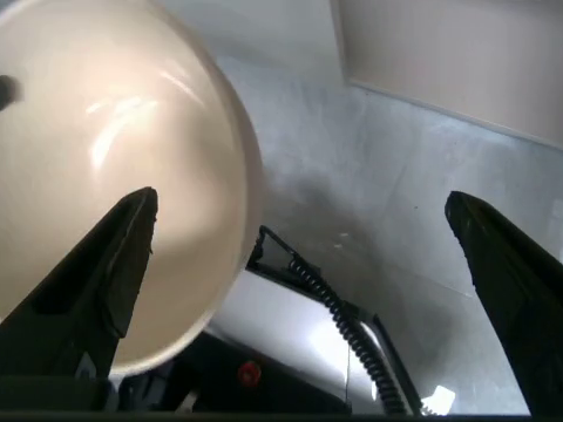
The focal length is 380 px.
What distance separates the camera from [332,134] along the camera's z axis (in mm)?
684

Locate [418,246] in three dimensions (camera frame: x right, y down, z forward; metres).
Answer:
(0.231, 0.061, 0.652)

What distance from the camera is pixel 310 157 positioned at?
0.698 metres

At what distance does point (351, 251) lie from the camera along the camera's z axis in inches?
27.07

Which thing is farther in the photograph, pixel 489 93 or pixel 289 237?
pixel 289 237

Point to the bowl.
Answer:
(79, 188)

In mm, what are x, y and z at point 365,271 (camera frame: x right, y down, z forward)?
(149, 108, 682)

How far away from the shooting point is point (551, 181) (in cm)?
57.9

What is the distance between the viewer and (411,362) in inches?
26.14

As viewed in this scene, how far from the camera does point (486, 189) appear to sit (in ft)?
2.004

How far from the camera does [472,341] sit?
0.629 meters

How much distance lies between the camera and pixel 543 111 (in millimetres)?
482

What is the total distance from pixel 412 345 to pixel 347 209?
10.13 inches

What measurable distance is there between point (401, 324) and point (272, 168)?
0.359 m

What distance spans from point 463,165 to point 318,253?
0.937 feet

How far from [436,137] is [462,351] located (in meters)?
0.352

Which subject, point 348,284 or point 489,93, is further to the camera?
point 348,284
